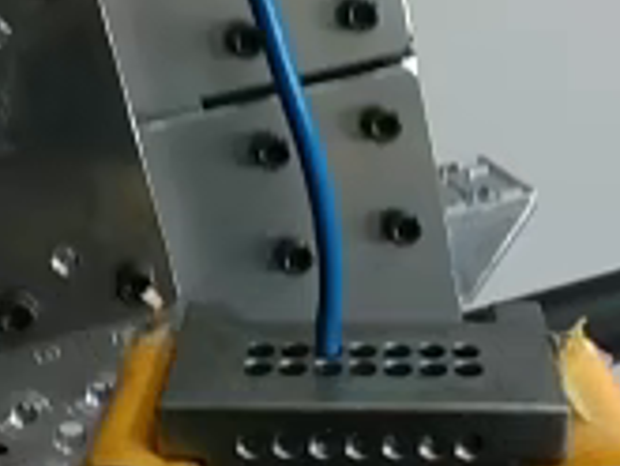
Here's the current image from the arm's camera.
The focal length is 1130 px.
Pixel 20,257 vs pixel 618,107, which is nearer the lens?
Pixel 20,257
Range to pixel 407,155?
11.9 inches
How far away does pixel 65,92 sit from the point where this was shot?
10.9 inches
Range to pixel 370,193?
11.9 inches
